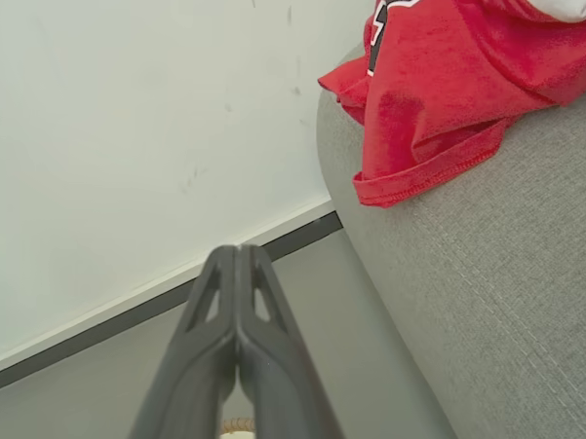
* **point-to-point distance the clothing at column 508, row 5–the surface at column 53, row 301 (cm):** 75
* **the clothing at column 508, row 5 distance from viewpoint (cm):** 25
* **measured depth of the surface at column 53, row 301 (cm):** 75
